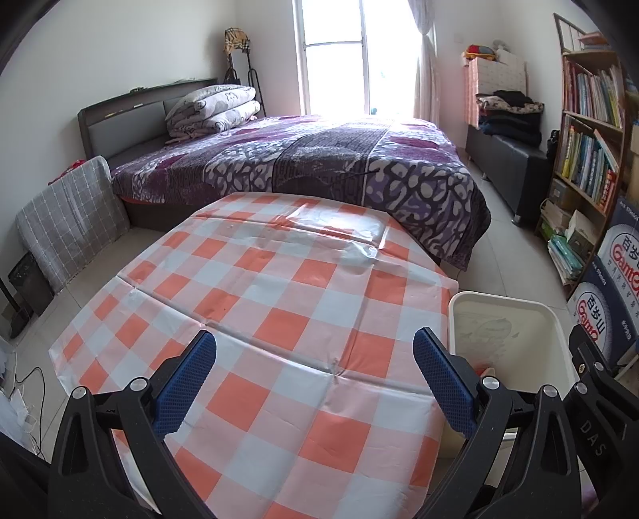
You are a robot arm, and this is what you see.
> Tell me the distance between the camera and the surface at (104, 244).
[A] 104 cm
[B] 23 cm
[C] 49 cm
A
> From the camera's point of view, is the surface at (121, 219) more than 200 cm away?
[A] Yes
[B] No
B
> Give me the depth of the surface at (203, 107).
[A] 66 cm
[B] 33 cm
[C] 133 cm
C
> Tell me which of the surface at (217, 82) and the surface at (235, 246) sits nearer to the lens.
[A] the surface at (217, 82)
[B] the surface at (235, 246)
B
